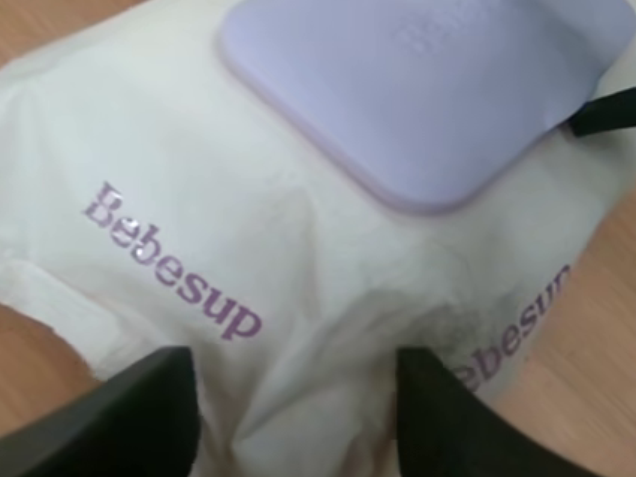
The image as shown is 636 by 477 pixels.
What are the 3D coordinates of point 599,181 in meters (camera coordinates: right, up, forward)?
(0.070, 0.014, 0.139)

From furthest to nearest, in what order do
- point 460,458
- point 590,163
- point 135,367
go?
point 590,163 → point 135,367 → point 460,458

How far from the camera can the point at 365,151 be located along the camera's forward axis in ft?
0.389

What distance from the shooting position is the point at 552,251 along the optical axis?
127 mm

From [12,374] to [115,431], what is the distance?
0.275ft

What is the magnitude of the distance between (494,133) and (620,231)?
126 mm

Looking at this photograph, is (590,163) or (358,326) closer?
(358,326)

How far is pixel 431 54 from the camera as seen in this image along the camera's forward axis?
13.5 cm

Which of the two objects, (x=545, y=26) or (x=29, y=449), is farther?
(x=545, y=26)

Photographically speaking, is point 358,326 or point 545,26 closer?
point 358,326

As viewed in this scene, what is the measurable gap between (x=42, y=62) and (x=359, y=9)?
0.239ft

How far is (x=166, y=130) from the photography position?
0.399 feet

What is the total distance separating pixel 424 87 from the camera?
130 mm

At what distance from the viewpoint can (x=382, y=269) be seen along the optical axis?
11.1 cm

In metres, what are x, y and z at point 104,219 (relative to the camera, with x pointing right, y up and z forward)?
(-0.043, 0.004, 0.121)

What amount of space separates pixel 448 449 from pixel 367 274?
40 millimetres

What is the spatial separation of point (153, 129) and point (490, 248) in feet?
0.243

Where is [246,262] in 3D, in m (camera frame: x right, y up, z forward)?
(-0.014, -0.005, 0.113)

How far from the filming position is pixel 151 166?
12.0 cm

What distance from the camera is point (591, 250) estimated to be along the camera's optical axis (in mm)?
215

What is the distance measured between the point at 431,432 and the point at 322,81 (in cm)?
7.5

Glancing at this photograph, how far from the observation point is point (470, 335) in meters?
0.116

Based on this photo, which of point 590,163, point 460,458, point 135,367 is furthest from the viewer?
point 590,163
